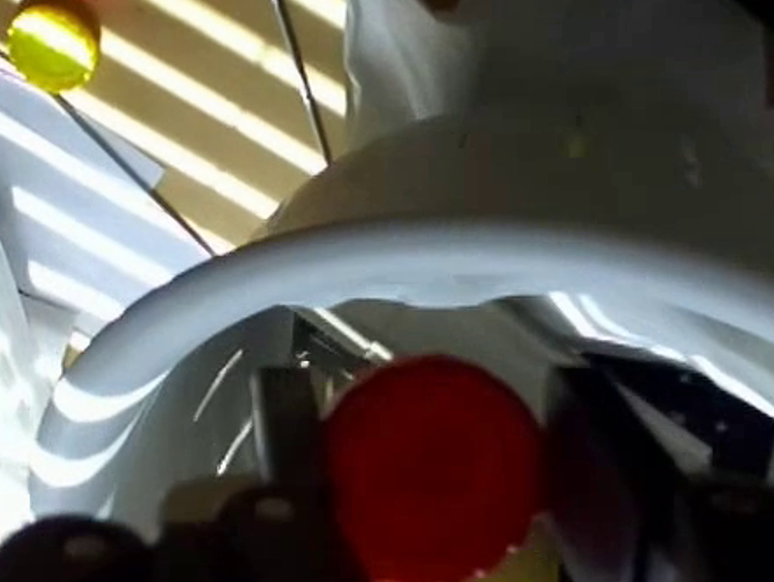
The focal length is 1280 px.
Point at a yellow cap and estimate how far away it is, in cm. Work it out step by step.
Pixel: (53, 32)
Opposite edges: (53, 0), (53, 92)
Apparent size = 92 - 0 = 92 px
Real size ~ 3.2 cm
Depth = focal length * real size / apparent size = 1280 * 3.2 / 92 = 44.5 cm
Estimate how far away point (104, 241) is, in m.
0.498
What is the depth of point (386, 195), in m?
0.282
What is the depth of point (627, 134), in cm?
32.7
